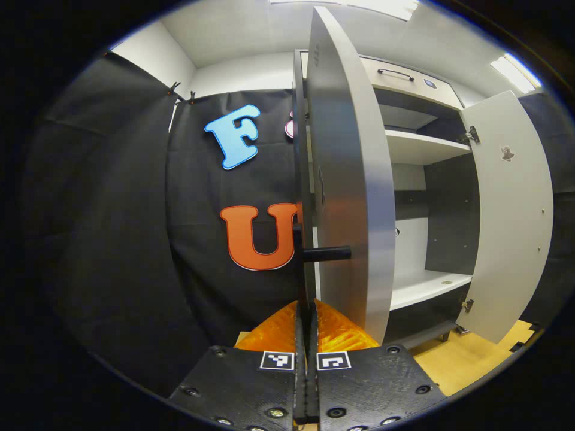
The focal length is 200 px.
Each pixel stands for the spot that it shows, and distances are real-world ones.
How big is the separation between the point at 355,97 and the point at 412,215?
2.085ft

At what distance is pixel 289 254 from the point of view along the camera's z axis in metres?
0.76

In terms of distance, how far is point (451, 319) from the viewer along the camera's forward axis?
1.252 ft

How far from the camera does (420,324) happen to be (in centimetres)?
44.9

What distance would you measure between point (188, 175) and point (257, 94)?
56.9 centimetres

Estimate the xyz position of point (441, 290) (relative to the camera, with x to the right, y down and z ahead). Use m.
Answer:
(0.402, 0.228, 0.351)

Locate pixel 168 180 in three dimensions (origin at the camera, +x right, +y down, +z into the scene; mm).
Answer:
(-538, -176, 725)

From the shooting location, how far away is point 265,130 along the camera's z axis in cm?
78.0

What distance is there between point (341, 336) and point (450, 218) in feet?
2.06

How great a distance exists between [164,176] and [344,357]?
87.2 centimetres

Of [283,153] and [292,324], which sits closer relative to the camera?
[292,324]

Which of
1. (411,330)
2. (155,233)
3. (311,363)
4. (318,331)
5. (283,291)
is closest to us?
(311,363)

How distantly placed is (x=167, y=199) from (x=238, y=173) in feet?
1.13

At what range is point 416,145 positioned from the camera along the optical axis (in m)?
0.37

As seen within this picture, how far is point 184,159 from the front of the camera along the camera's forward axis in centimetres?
74.3

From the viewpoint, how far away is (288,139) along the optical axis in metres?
0.79

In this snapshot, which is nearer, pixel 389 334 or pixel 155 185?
pixel 389 334

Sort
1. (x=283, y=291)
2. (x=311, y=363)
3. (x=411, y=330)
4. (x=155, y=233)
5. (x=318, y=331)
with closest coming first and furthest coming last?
(x=311, y=363), (x=318, y=331), (x=411, y=330), (x=155, y=233), (x=283, y=291)

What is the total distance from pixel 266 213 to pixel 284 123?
18.60 inches

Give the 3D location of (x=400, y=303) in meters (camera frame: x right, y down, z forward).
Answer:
(0.267, 0.244, 0.360)

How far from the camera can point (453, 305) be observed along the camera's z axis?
388 millimetres

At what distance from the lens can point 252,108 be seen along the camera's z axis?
30.63 inches

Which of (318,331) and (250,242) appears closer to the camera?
(318,331)
